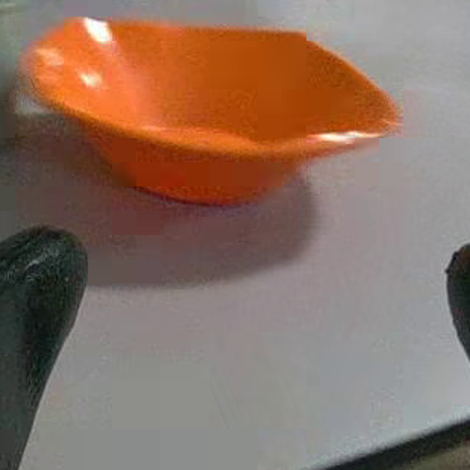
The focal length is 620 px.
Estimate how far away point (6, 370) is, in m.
0.074
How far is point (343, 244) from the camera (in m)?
0.308
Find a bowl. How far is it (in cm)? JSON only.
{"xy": [200, 112], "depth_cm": 39.3}
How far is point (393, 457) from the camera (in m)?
0.207
